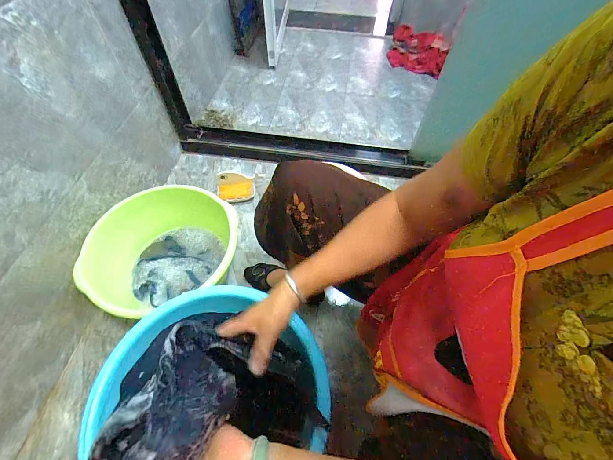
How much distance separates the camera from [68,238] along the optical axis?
0.682 metres

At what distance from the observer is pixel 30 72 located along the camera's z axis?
21.41 inches

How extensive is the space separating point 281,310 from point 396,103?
122.4 cm

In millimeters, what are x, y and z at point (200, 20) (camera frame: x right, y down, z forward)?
(-431, -852, 1178)

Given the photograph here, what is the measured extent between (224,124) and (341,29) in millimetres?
967

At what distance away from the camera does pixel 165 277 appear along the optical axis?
32.21 inches

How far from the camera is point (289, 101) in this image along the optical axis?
133.6 centimetres

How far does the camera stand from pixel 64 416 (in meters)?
0.674

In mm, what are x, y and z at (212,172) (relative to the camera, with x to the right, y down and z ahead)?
(-356, -219, 1101)

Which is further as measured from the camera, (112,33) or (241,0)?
(241,0)

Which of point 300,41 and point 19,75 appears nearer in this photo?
point 19,75

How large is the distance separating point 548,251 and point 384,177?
914mm

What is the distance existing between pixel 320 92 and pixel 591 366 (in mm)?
1408

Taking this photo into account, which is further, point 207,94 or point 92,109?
point 207,94

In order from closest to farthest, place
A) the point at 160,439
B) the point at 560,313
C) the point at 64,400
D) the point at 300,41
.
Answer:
1. the point at 560,313
2. the point at 160,439
3. the point at 64,400
4. the point at 300,41

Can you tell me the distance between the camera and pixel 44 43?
56.6 centimetres

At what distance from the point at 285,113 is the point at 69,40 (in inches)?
31.42

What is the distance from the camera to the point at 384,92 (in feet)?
4.447

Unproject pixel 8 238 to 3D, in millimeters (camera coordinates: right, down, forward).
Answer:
(-572, 16, 558)

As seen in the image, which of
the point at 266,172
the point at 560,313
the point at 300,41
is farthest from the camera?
the point at 300,41

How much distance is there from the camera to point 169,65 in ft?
3.131

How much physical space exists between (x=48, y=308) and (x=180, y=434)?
609 mm

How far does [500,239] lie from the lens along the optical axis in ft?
0.754
